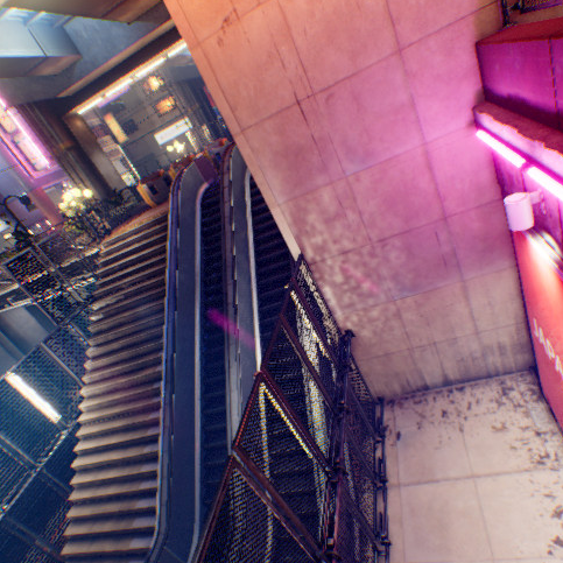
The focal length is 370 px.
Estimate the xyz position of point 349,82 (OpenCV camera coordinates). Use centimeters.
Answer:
(117, -336, 645)

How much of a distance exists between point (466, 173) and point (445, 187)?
0.42 metres

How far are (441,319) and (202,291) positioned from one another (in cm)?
710

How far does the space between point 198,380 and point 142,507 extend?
339 centimetres

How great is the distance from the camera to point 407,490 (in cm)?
756

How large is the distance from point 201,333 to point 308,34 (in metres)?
7.84

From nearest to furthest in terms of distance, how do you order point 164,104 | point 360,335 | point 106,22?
1. point 360,335
2. point 106,22
3. point 164,104

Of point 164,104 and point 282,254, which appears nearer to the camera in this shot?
point 282,254

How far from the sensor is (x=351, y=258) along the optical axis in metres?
8.06

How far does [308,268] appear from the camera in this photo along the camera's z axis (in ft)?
27.0

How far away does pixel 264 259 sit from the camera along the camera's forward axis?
11.2m

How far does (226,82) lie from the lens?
686 centimetres

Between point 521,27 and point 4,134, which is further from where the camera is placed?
point 4,134

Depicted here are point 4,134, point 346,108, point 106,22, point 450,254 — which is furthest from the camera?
point 4,134

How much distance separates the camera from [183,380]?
32.4 ft

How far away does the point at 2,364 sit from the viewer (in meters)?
16.9

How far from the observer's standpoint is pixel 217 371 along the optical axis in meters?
10.6

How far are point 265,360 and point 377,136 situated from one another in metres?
4.47

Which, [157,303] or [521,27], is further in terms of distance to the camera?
[157,303]

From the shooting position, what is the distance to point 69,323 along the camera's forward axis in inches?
503

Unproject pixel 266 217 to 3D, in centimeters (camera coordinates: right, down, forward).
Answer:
(-44, -199, 1192)

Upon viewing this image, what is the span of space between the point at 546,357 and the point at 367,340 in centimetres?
379

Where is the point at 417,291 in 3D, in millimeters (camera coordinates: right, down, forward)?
(3062, 247, 8141)
